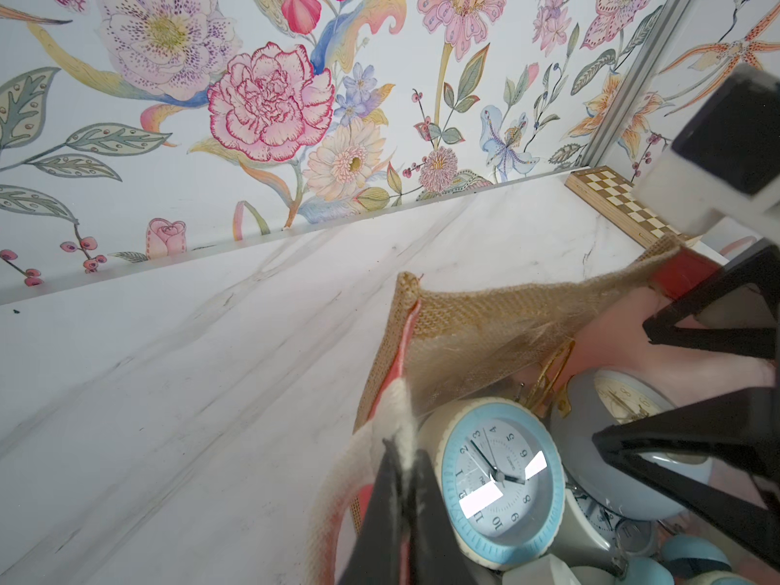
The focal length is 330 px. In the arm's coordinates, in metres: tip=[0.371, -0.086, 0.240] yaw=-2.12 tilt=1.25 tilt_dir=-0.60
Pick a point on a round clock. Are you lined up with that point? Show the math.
Round clock: at (488, 443)
Going straight down, the gripper lands at: (366, 570)
Offset right in the image ~ 0.059 m
Offset up in the image ~ 0.041 m
Image right, in the arm's axes = (cos(yaw), sin(yaw)) = (cos(-2.12), sin(-2.12)) = (-0.522, -0.853)
Image up, in the arm's axes = (-sin(yaw), cos(yaw)) = (0.853, -0.522)
Move = offset right * image right + offset up * image up = 0.059 * (-0.522, -0.853) + 0.041 * (0.853, -0.522) = (0.004, -0.072) m
Goal = tip + move = (0.371, -0.086) + (0.004, -0.072) = (0.375, -0.158) m
Length of the move = sqrt(0.004**2 + (-0.072)**2) = 0.072 m
Lined up (within 0.02 m)? 0.072 >= 0.02, so no
